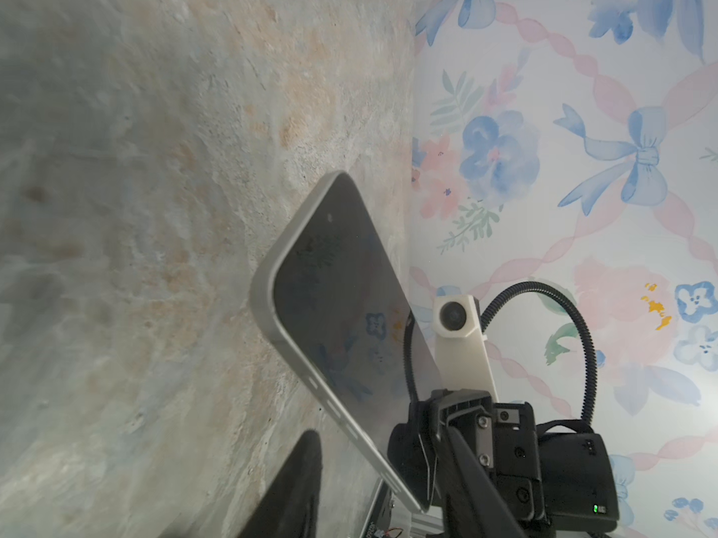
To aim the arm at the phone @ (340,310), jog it 0.5 in to the left and 0.8 in up.
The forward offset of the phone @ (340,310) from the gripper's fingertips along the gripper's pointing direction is 1.3 in.
